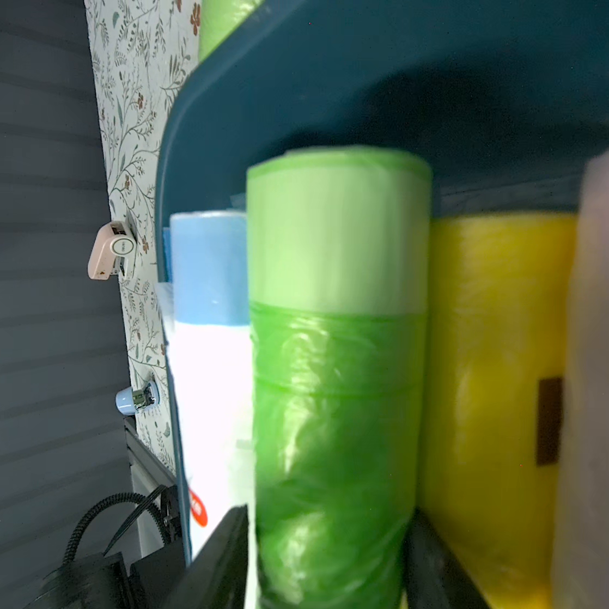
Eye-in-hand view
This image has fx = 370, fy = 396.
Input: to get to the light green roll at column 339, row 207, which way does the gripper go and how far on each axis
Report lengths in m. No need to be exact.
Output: right by 0.00 meters, up by 0.08 meters, back by 0.00 meters
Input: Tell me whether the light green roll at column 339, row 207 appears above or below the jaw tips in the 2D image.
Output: above
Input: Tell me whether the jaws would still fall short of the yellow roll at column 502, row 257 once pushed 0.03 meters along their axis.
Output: no
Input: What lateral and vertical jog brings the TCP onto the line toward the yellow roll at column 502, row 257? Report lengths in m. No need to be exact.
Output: right by 0.04 meters, up by 0.06 meters
